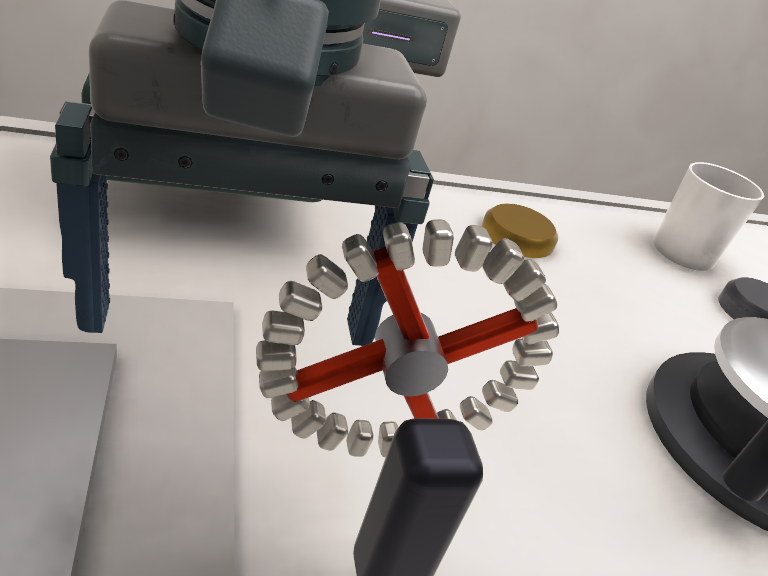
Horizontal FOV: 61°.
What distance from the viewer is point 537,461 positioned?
0.416 meters

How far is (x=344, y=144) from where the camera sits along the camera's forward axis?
0.231 meters

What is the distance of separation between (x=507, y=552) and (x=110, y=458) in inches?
8.63

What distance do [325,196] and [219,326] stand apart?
0.224 m

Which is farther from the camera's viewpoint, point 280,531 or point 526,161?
point 526,161

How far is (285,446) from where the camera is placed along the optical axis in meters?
0.379

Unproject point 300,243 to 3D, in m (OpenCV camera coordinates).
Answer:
(-0.071, -0.038, 0.552)

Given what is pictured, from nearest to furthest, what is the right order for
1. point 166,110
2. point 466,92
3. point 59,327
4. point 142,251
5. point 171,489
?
point 166,110 < point 171,489 < point 59,327 < point 142,251 < point 466,92

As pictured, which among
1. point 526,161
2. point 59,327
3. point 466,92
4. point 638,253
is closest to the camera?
point 59,327

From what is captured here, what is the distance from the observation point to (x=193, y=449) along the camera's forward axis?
1.172ft

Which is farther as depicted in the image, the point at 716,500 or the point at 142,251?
the point at 142,251

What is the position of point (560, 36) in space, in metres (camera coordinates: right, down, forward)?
(0.622, -0.886, 2.288)

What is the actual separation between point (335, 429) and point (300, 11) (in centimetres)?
18.8

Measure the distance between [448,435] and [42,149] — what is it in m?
0.506

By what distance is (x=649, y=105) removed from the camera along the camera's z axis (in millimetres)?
2525

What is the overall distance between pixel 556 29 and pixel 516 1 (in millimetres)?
189

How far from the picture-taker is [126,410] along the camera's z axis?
0.368 meters

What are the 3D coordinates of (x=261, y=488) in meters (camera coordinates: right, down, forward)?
(-0.067, 0.109, 0.353)

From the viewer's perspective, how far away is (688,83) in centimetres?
249.7

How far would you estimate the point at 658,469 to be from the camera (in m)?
0.435

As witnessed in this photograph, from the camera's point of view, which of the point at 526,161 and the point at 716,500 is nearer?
the point at 716,500

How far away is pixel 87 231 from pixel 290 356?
91 millimetres

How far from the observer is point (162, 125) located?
21.6 centimetres
